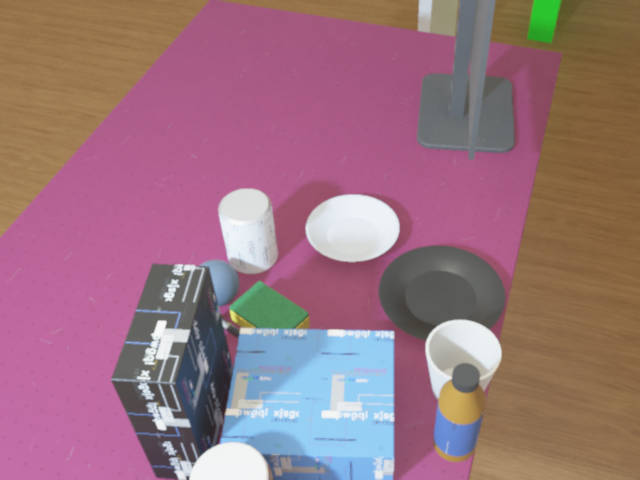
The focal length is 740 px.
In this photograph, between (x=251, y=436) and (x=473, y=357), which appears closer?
(x=251, y=436)

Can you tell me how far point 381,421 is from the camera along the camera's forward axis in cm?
84.5

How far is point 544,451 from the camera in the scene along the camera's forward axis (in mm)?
1722

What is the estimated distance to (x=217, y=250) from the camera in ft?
3.721

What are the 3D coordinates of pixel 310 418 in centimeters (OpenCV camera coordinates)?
(-1.1, 20.6, 85.3)

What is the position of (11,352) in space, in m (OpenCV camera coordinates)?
(-0.418, 0.153, 1.022)

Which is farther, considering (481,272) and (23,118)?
(23,118)

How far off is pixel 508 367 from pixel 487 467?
288mm

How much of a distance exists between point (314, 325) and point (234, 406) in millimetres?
198

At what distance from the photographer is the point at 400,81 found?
141.8 cm

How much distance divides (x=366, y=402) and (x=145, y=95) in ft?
2.698

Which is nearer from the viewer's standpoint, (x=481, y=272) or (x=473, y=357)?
(x=473, y=357)

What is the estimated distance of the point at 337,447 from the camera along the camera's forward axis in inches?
32.52

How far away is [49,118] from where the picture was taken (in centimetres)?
270.9

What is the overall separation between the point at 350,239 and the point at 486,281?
0.712 ft

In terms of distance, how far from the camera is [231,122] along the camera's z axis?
1.352 meters

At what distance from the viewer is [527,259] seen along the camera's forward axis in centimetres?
213.6
